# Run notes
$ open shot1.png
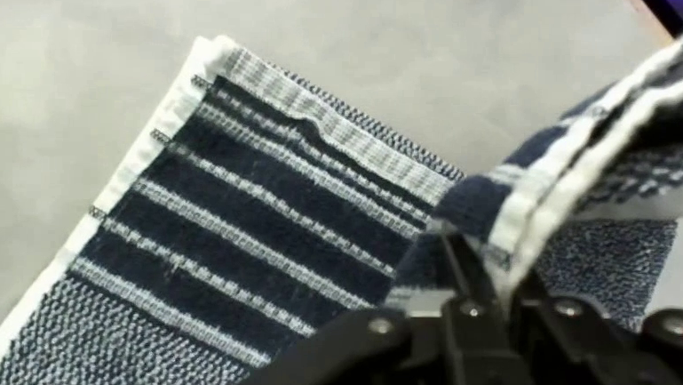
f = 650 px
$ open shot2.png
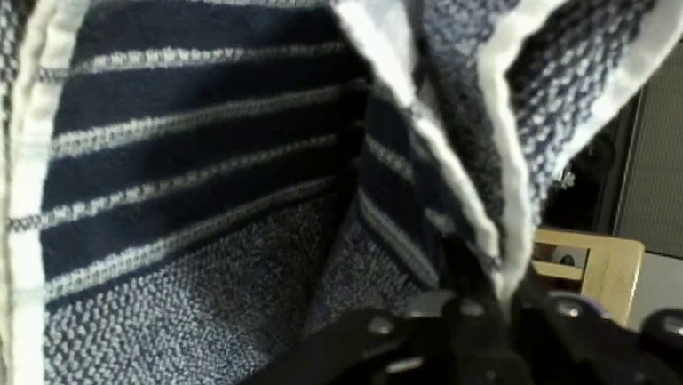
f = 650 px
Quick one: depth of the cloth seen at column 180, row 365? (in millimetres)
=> The distance between the lens and the cloth seen at column 180, row 365 is 229 mm.
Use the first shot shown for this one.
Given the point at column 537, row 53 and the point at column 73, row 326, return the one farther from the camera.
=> Between the point at column 73, row 326 and the point at column 537, row 53, the one that lies farther from the camera is the point at column 537, row 53.
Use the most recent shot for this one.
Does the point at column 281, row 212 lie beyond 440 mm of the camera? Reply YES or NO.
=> NO
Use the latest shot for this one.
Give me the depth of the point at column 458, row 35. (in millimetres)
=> The camera's distance to the point at column 458, row 35 comes out to 144 mm.
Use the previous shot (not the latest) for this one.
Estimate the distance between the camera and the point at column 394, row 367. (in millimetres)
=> From where the picture was taken, the point at column 394, row 367 is about 117 mm away.
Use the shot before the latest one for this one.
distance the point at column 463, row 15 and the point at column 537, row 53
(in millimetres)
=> The point at column 537, row 53 lies at a distance from the point at column 463, row 15 of about 44 mm.
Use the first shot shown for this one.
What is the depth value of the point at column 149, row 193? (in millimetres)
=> The point at column 149, row 193 has a depth from the camera of 264 mm.
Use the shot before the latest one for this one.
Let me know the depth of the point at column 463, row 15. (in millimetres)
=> The point at column 463, row 15 has a depth from the camera of 324 mm.
